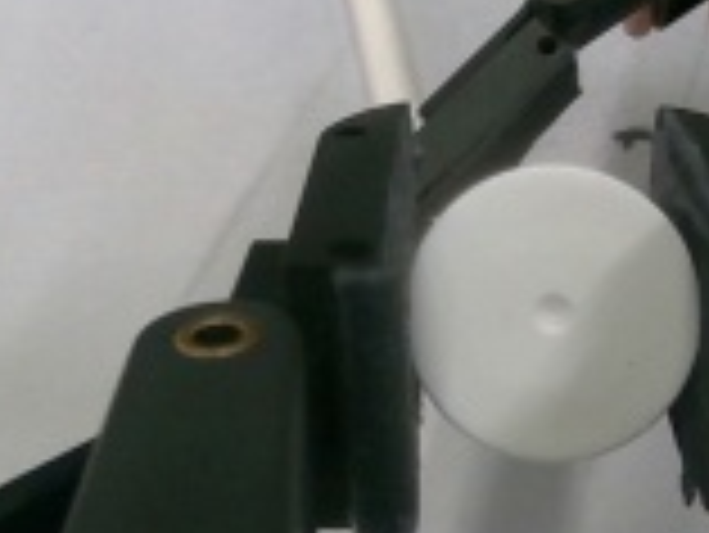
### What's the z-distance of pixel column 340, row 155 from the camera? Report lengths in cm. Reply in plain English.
The depth at pixel column 340, row 155 is 10 centimeters.

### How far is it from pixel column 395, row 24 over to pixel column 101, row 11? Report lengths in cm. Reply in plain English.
The distance separating pixel column 395, row 24 and pixel column 101, row 11 is roughly 8 centimeters.

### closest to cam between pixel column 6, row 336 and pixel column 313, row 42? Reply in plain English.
Between pixel column 313, row 42 and pixel column 6, row 336, the nearer to the camera turns out to be pixel column 6, row 336.

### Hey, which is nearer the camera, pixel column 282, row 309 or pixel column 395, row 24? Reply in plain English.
Checking pixel column 282, row 309 against pixel column 395, row 24, the one with less depth is pixel column 282, row 309.

